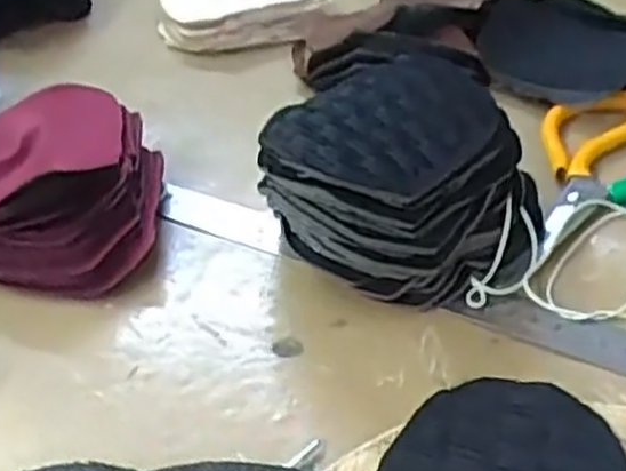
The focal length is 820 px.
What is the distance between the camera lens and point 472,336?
1.143 ft

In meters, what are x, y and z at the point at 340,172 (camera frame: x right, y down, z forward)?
(0.011, -0.025, 0.318)

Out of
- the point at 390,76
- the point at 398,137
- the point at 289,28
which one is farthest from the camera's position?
the point at 289,28

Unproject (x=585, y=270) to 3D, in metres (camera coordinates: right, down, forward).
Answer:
(0.126, 0.016, 0.382)

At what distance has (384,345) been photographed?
341 millimetres

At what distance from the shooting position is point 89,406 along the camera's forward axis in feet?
1.037

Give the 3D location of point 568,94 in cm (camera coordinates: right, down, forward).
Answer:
(15.2, -8.4, 48.9)

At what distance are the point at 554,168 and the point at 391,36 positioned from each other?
4.63 inches

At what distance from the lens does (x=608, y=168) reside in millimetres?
476

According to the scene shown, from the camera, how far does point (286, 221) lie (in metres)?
0.355

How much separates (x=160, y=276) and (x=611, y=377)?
0.198 metres

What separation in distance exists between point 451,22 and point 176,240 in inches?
9.05

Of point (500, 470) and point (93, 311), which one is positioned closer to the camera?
point (500, 470)

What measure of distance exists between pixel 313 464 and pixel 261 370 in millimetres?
49

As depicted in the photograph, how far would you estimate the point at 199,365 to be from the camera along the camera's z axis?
0.335 m

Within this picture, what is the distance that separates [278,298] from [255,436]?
0.232 ft

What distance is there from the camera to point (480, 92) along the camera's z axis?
37.3 centimetres

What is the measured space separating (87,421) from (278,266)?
0.362ft

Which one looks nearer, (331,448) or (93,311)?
(331,448)

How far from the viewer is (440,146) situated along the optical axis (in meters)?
0.342

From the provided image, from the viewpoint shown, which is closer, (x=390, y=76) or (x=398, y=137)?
(x=398, y=137)

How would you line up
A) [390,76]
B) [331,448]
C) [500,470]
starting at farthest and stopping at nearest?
[390,76] → [331,448] → [500,470]

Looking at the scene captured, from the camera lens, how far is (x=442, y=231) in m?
0.338
